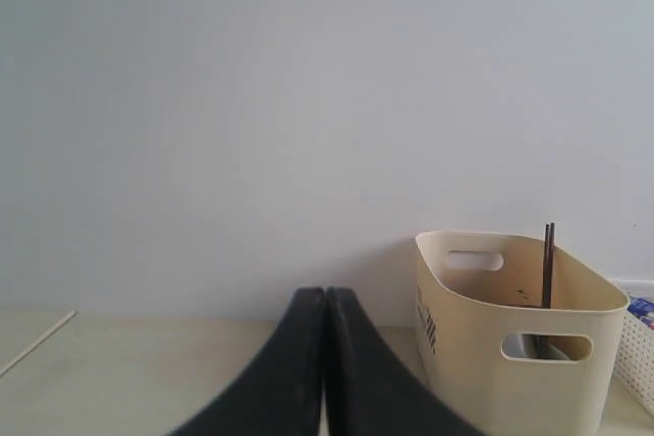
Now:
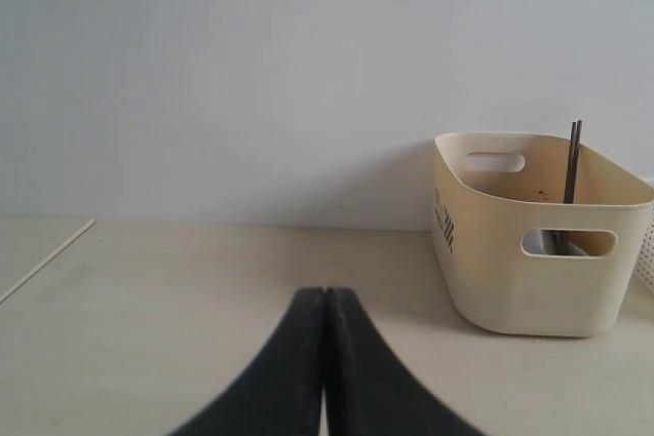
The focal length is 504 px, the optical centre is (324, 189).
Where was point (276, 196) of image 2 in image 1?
[261, 290]
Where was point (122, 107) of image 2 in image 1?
[115, 201]
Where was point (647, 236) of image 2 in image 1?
[624, 338]
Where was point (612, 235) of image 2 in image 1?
[588, 340]
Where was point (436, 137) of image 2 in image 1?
[417, 236]
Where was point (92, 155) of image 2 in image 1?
[80, 247]
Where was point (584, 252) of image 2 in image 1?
[564, 355]
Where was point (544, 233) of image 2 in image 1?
[524, 336]
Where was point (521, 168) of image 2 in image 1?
[499, 267]
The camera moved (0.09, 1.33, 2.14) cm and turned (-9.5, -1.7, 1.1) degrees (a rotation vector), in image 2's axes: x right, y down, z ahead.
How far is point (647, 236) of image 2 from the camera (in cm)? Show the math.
Match in image 1: (624, 338)
Lens distortion: small
Without the rotation = (624, 338) rotated by (9.5, 1.7, -1.1) degrees = (636, 247)
Shift in x = 636 - 647 = -11 px
Pixels from centre = 636 - 324 = 312 px
Depth = (focal length * move right - pixels from centre * move ahead) / shift = (504 * 0.09 - 312 * 2.14) / (-11) = (45.36 - 667.68) / (-11) = -622.32 / (-11) = 56.6 cm
